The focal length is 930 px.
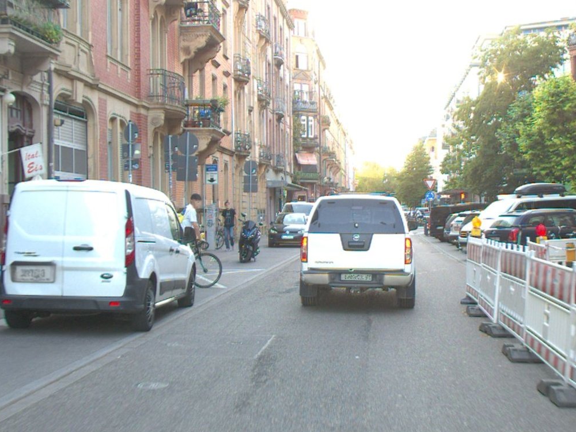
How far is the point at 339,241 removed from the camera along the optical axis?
14.1 m

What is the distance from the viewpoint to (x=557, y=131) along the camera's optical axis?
47225mm

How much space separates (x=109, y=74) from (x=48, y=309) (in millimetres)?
14470

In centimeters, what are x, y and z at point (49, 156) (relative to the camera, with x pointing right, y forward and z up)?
(-509, 2008, 120)

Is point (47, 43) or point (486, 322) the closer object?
point (486, 322)

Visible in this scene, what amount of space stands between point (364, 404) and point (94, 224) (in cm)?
490

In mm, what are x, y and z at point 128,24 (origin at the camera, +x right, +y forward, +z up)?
(-4542, 26652, 5199)

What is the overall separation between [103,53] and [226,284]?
8083 mm

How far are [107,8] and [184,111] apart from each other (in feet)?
17.7

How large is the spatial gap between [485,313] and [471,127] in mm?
49231

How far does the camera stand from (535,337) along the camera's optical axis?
9.51 metres

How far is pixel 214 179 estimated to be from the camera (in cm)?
3594

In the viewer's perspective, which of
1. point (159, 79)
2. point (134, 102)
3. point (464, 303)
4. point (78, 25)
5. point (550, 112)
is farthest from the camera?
point (550, 112)

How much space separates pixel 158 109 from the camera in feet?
92.5

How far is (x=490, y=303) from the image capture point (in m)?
12.9

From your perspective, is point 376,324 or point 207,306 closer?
point 376,324

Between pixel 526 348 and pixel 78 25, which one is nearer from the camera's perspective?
pixel 526 348

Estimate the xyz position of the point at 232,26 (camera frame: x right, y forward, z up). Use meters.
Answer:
(-2.68, 45.55, 8.86)

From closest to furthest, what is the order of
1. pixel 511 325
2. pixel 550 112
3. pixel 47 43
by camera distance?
1. pixel 511 325
2. pixel 47 43
3. pixel 550 112

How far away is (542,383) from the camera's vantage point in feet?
26.5

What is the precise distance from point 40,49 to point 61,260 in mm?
8209

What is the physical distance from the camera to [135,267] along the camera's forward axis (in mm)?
11262

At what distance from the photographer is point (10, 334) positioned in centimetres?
1123
